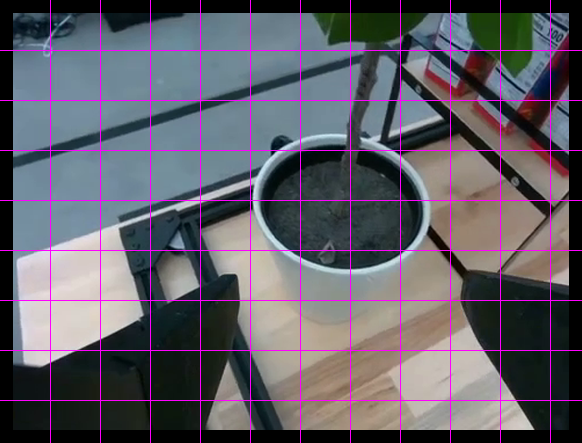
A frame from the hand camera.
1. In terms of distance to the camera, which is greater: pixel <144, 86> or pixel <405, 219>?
pixel <144, 86>
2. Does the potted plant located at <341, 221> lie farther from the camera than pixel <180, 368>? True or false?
True.
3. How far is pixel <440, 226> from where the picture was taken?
That's 430 mm.
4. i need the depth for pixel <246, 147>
It's about 1671 mm away.
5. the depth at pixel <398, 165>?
304 mm or so.
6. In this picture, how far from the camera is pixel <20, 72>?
The depth is 2037 mm.
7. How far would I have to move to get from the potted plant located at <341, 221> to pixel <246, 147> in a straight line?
My estimate is 1436 mm.
